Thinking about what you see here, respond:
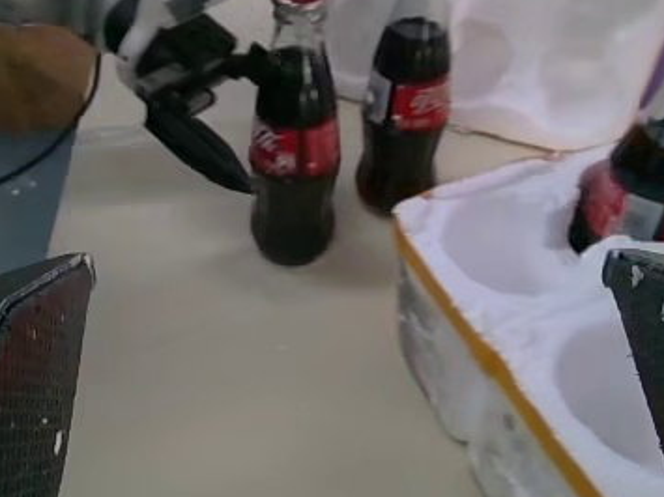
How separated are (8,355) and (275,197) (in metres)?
0.371

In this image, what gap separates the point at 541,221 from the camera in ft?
1.319

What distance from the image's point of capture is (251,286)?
465 millimetres

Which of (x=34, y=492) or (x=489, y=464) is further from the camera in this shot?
(x=489, y=464)

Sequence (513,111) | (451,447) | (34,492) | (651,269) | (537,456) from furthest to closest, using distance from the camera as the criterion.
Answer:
(513,111) > (451,447) > (537,456) > (651,269) > (34,492)

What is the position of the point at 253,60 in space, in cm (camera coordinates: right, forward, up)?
(-4.3, 39.9, 10.3)

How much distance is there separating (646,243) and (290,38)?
20.6cm

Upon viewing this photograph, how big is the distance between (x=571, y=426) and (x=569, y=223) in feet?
0.459

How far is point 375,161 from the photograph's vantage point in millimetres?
487

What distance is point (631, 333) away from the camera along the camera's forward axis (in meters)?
0.102

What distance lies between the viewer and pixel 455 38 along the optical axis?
0.537 m

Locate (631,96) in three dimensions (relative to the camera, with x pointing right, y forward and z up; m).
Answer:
(0.203, 0.527, 0.105)

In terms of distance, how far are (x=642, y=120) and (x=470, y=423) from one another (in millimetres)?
167

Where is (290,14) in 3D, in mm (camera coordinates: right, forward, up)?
(-22, 380, 122)

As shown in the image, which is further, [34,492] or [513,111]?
[513,111]

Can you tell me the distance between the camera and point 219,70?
409 millimetres

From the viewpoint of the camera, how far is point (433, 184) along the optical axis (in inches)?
20.22

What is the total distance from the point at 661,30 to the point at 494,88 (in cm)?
11.1

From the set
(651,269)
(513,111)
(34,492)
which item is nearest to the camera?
(34,492)

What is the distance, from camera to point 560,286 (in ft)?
1.163

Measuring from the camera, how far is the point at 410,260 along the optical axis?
369mm

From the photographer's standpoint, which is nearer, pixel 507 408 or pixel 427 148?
pixel 507 408

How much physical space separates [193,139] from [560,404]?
240mm
